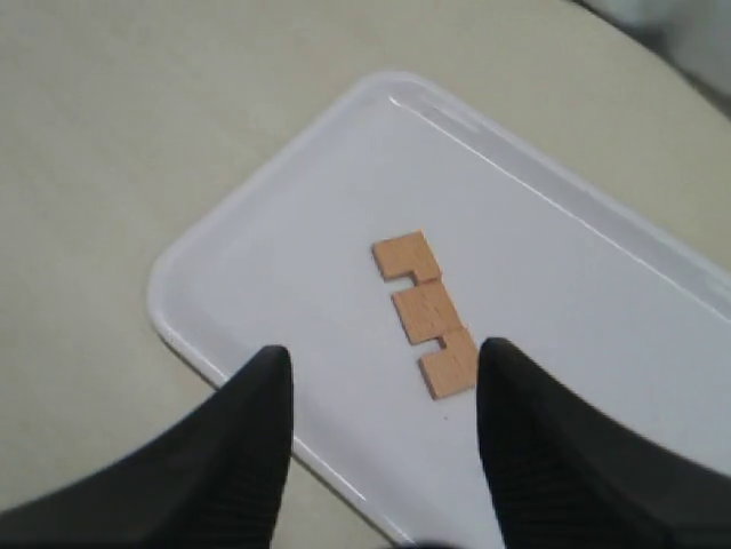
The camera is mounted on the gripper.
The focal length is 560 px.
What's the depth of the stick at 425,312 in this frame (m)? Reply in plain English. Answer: Measured from the camera, the stick at 425,312 is 0.255 m away.
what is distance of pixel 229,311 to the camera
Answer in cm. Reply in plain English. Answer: The camera is separated from pixel 229,311 by 24.5 cm.
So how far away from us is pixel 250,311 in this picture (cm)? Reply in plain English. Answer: From the lens, pixel 250,311 is about 24.7 cm away.
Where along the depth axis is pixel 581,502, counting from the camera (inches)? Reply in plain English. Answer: The distance between the lens and pixel 581,502 is 2.6 in.
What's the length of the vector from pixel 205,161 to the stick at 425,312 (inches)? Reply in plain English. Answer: The actual distance between pixel 205,161 and the stick at 425,312 is close to 5.2 in.
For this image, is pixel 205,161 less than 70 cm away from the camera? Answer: yes
